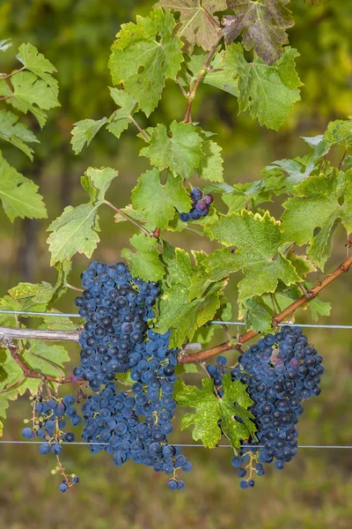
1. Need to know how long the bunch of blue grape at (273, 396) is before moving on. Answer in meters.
0.19
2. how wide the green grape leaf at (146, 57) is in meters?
0.08
